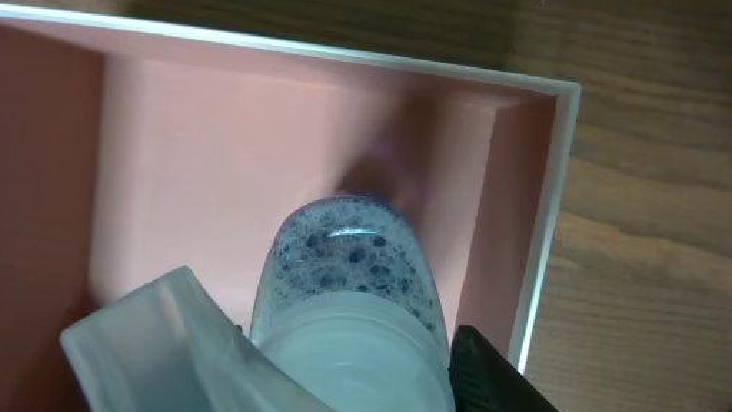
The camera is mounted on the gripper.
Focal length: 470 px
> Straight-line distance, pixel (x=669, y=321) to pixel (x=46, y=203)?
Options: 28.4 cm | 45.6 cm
28.4 cm
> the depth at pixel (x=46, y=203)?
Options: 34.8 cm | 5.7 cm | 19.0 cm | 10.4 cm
19.0 cm
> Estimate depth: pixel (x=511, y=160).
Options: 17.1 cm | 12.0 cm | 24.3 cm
17.1 cm
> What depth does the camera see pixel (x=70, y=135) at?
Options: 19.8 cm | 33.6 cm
19.8 cm
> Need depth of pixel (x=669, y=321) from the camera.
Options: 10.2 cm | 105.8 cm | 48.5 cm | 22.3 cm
22.3 cm
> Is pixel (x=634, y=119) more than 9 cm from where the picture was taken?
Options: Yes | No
Yes
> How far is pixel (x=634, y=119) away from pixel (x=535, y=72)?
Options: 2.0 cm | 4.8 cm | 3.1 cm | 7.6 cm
4.8 cm
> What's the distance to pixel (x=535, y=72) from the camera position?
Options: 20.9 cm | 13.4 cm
20.9 cm
